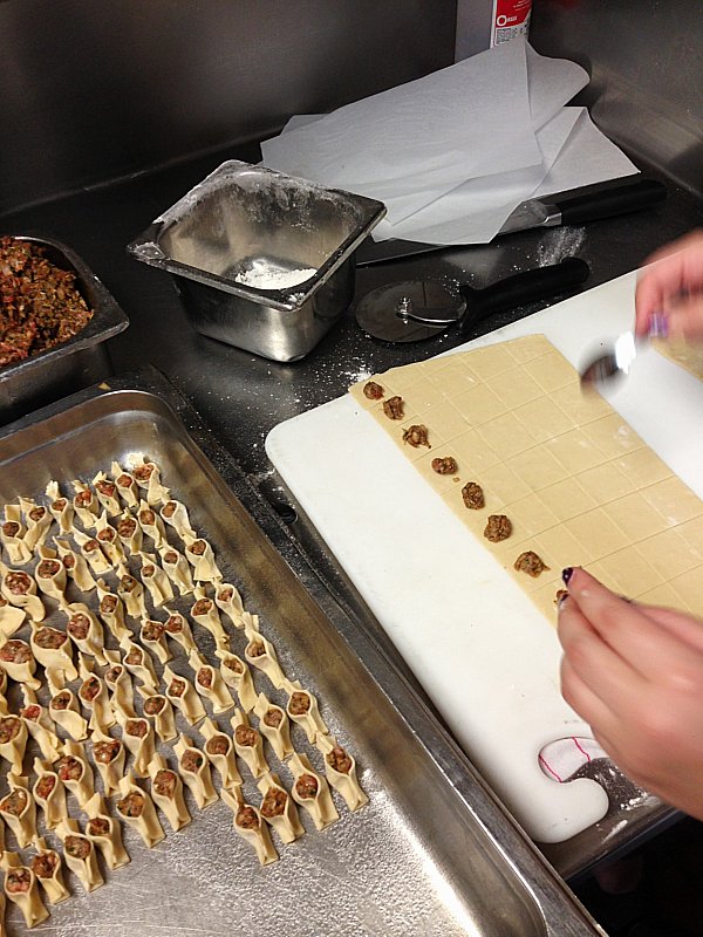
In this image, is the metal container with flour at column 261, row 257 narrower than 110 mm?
no
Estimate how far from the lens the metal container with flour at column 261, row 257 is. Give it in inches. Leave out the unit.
48.5
